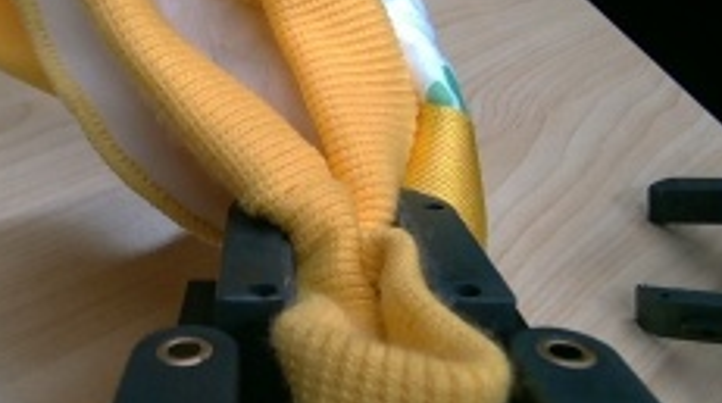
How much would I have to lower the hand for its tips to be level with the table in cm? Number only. 11.3
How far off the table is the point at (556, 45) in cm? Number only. 0.0
